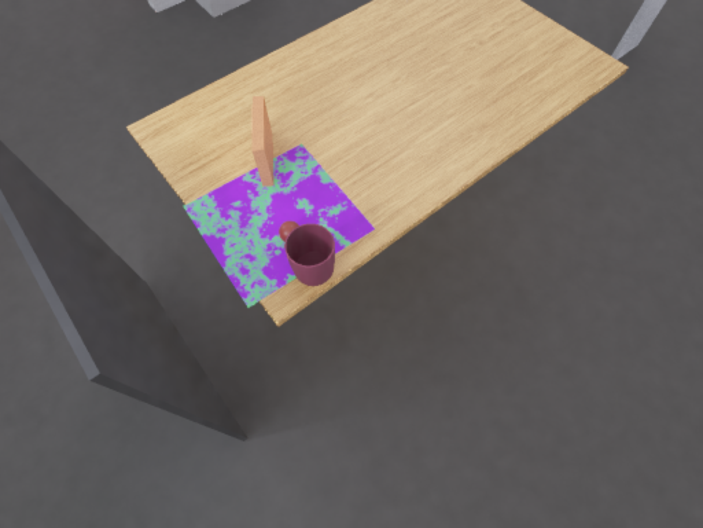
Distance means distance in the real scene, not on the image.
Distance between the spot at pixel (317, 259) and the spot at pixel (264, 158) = 13.1 in
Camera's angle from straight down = 27 deg
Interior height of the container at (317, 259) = 5.3 in
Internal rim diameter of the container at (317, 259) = 4.8 in
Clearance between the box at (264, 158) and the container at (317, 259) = 10.2 in
